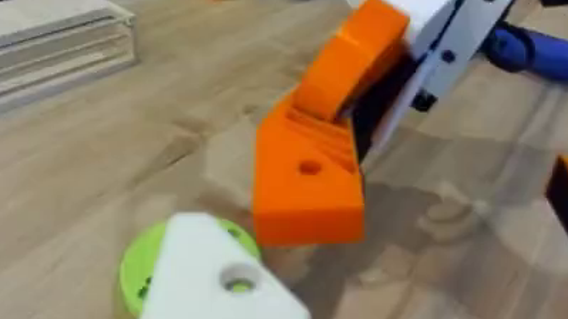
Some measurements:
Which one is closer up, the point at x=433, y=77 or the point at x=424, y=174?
the point at x=433, y=77
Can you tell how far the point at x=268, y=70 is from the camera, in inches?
22.6 inches
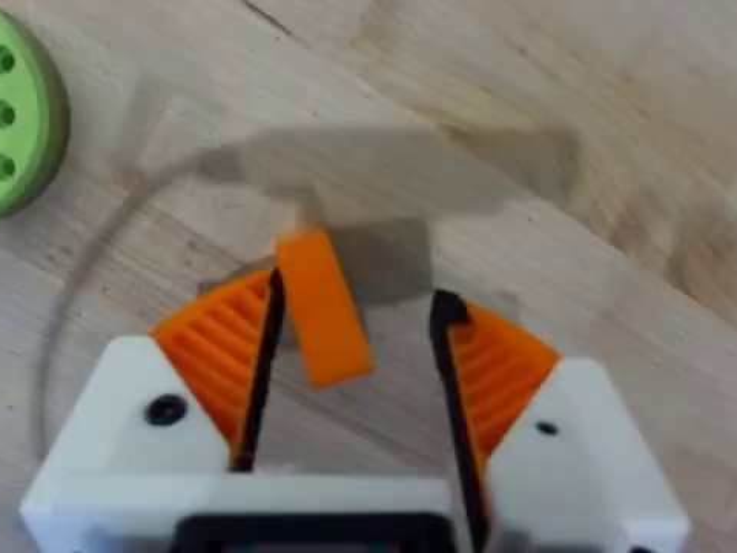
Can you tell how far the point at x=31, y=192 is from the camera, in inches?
8.4 inches
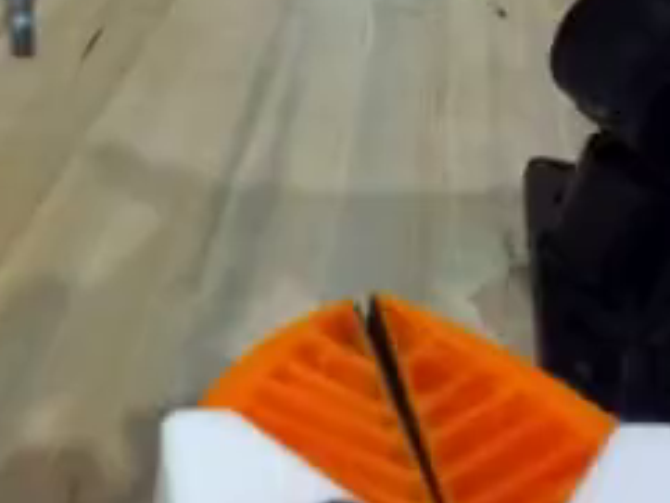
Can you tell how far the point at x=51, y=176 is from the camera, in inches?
20.3 inches
